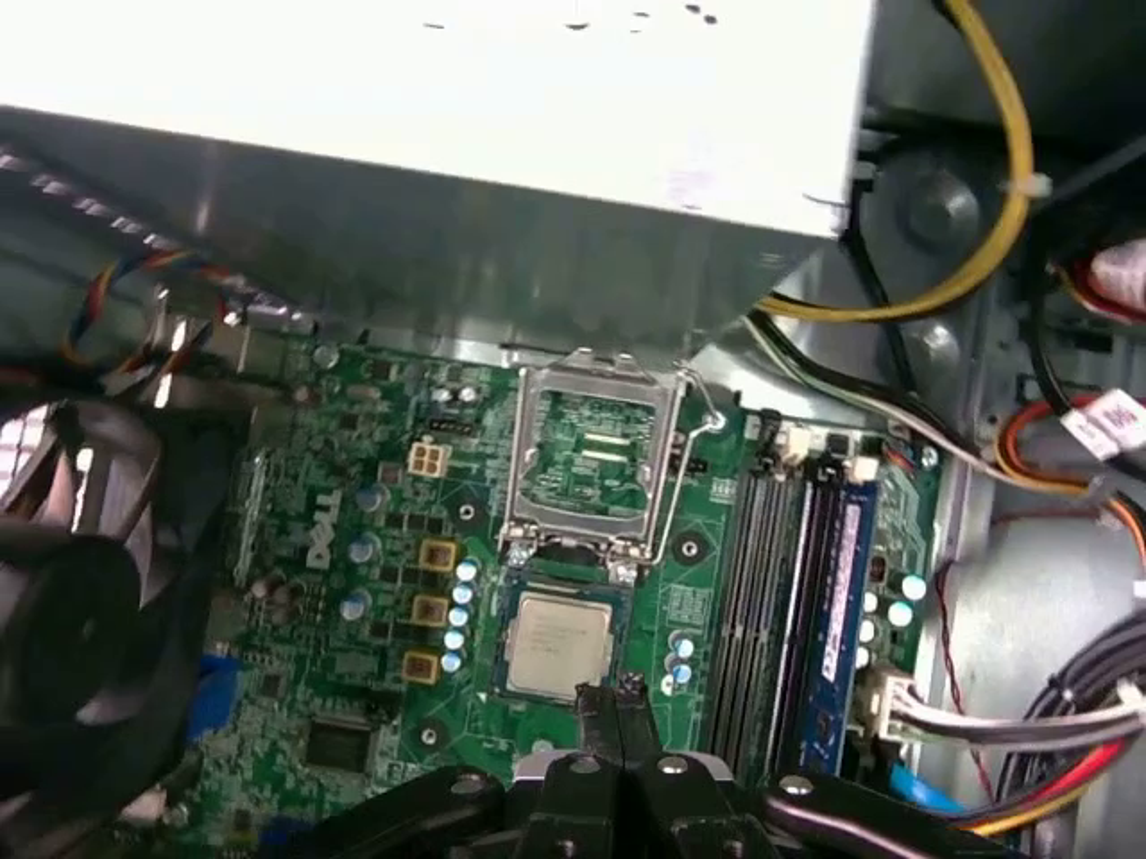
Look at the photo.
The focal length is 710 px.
What would you say the width of the silver-grey cpu is, in cm?
Answer: My estimate is 3.4 centimeters.
I want to know how far the silver-grey cpu is from the camera. Report lengths in cm.
Answer: It's 23.0 centimeters away.
